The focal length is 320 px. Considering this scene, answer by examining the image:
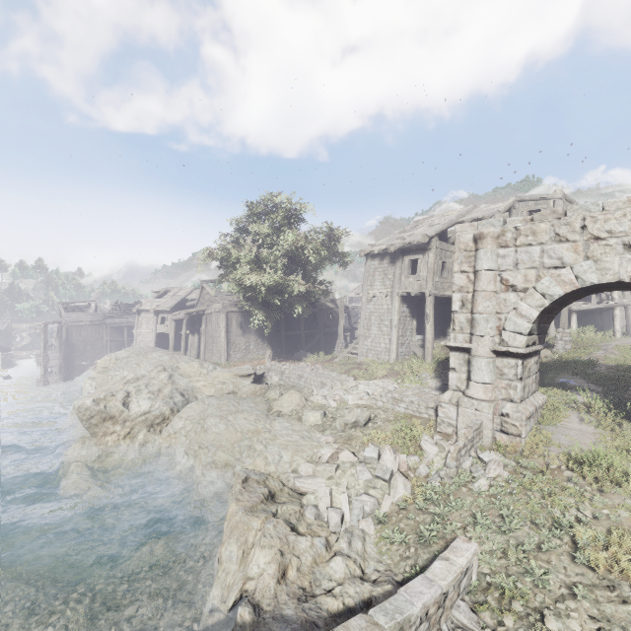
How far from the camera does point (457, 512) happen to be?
6773 mm

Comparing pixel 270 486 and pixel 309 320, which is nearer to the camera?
pixel 270 486

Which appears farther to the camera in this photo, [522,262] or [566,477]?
[522,262]

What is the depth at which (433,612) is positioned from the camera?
4.37m

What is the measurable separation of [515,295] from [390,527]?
6.82 metres

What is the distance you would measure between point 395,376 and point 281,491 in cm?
999

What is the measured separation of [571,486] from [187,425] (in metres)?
12.7

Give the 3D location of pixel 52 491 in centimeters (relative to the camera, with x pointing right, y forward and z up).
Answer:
(-1003, 1204, -672)

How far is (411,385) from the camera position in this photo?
13562mm

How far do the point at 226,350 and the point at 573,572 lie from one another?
2714 cm

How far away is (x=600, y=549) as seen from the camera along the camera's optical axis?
5.59 meters

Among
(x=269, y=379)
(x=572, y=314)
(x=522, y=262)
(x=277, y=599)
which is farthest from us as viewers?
(x=572, y=314)

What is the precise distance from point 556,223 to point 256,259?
57.8 feet

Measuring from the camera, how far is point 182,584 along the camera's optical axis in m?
6.90

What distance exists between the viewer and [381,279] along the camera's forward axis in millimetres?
20891

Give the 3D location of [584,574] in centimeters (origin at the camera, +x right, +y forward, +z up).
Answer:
(446, 523, -429)

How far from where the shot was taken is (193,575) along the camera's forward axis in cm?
711

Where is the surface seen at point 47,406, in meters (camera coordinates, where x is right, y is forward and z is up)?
(-20.64, 24.33, -7.03)

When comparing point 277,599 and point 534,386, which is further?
point 534,386

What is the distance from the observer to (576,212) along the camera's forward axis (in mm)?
7965

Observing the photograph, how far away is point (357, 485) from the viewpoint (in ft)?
26.6

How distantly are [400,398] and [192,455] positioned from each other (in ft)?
25.9

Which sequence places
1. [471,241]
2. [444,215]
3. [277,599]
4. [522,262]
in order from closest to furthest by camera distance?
1. [277,599]
2. [522,262]
3. [471,241]
4. [444,215]
